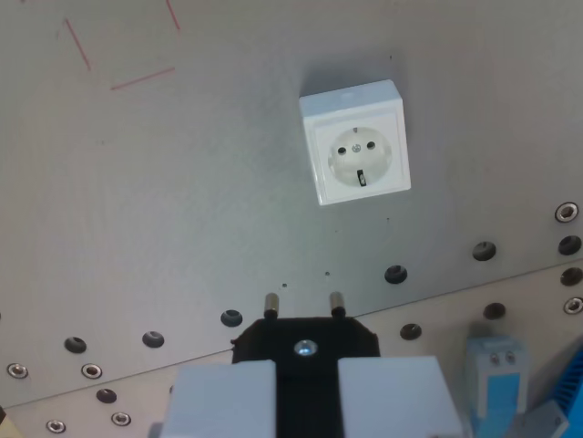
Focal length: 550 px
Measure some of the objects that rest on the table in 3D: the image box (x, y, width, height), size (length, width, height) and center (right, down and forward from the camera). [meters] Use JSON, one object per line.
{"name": "white power socket", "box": [300, 80, 111, 125], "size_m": [0.061, 0.060, 0.051], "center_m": [0.041, -0.053, 0.364]}

